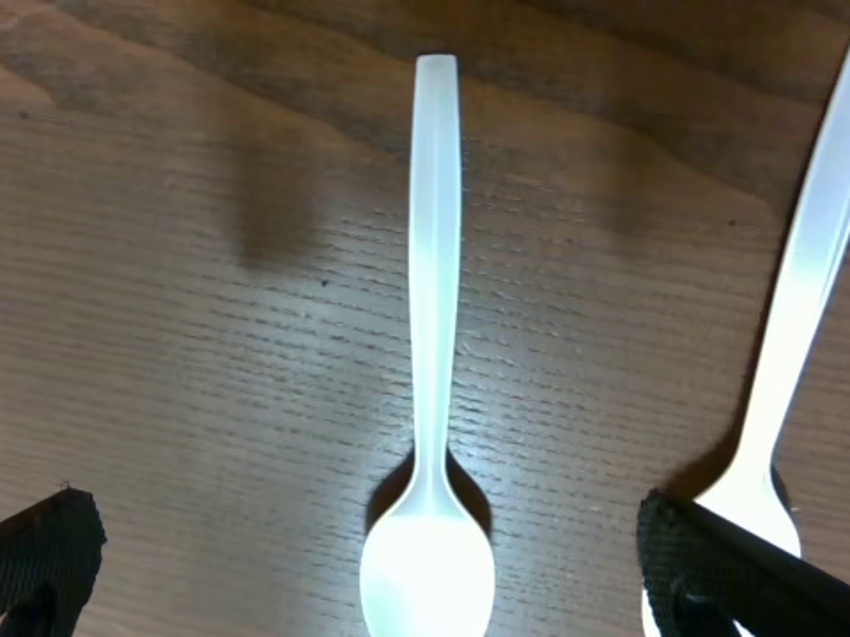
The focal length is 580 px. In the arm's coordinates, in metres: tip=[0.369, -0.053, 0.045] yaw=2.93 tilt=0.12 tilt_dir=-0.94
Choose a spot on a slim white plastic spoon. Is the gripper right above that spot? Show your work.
Slim white plastic spoon: pixel (431, 354)
Spot straight below the gripper: (377, 371)
Offset right in the picture ≈ 0.013 m
Offset up in the picture ≈ 0.005 m
Picture right, in the arm's axes = (cos(yaw), sin(yaw)) = (cos(2.93), sin(2.93)) = (-0.978, 0.210)
Picture up, in the arm's axes = (-sin(yaw), cos(yaw)) = (-0.210, -0.978)
Move = offset right × picture right + offset up × picture up = 0.013 × (-0.978, 0.210) + 0.005 × (-0.210, -0.978) = (-0.014, -0.002) m
Goal = tip + move = (0.369, -0.053) + (-0.014, -0.002) = (0.355, -0.055) m
Distance to move = √((-0.014)² + (-0.002)²) = 0.014 m
Lined up (within 0.02 m)? 0.014 < 0.02, so yes
